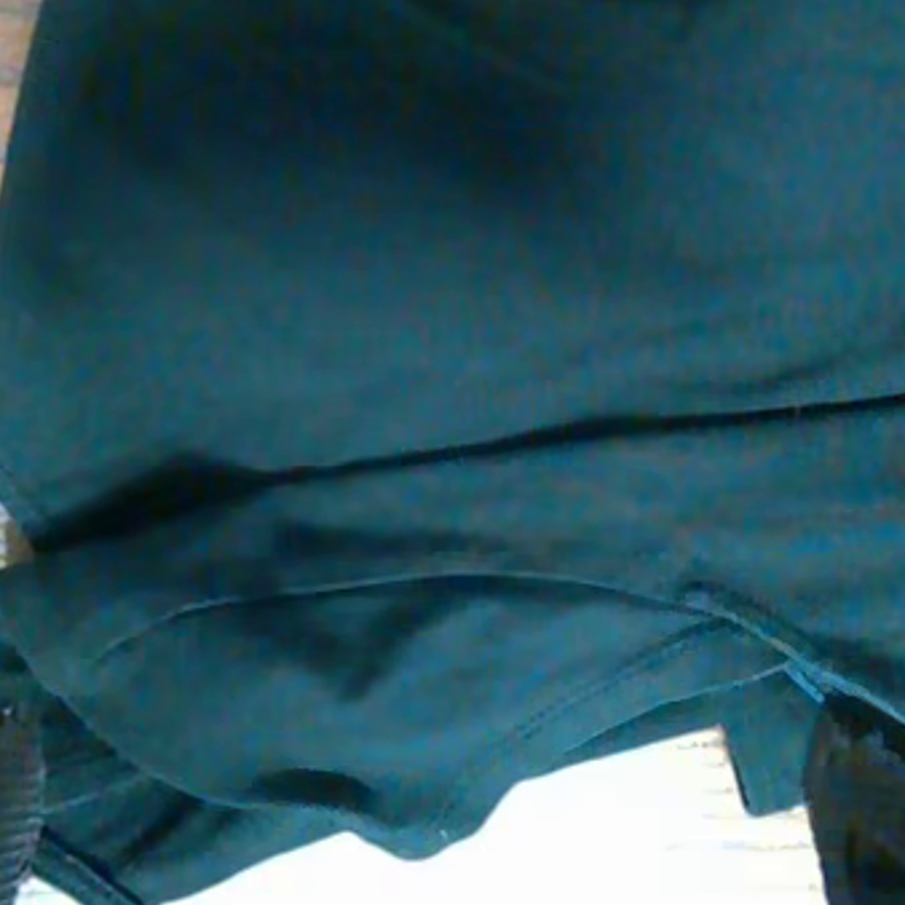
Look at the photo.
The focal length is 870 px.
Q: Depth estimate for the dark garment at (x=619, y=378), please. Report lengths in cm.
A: around 19.4 centimetres
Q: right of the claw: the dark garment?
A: yes
